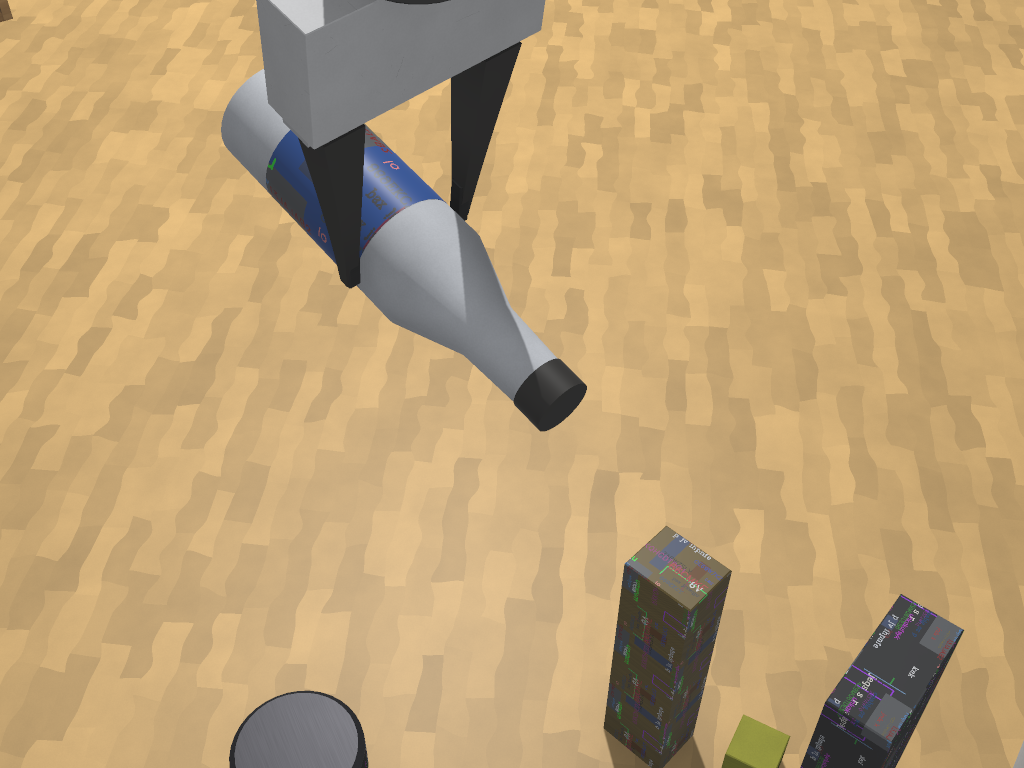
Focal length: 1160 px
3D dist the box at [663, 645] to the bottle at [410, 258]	28.0 centimetres
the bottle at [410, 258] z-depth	53.3 centimetres
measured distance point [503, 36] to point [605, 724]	47.9 centimetres
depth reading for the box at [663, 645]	66.4 centimetres
